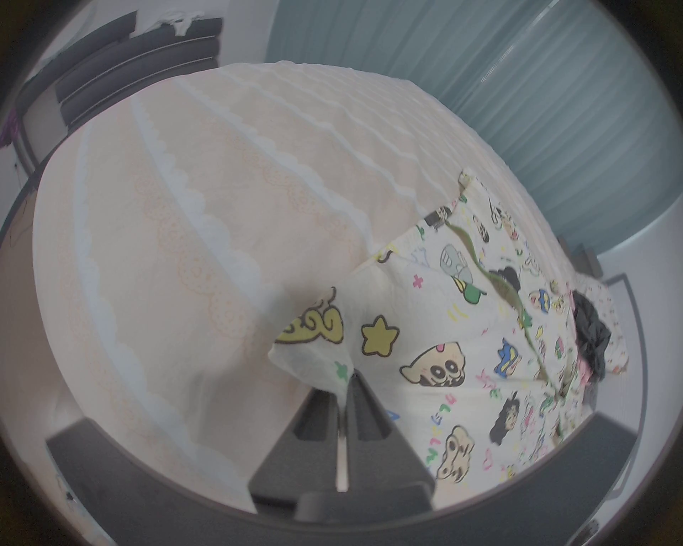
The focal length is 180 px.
Judge whether the spot at pixel (x=338, y=280) lies more than 80mm away from the camera. Write 1 for yes and 0 for no.
1
Judge whether the spot at pixel (x=396, y=149) lies more than 410mm away from the camera. Write 1 for yes and 0 for no.
0
Judge whether the spot at pixel (x=399, y=369) lies more than 43mm away from the camera. Write 1 for yes and 0 for no.
1
Judge whether the spot at pixel (x=327, y=398) lies more than 100mm away from the camera. Write 1 for yes and 0 for no.
0
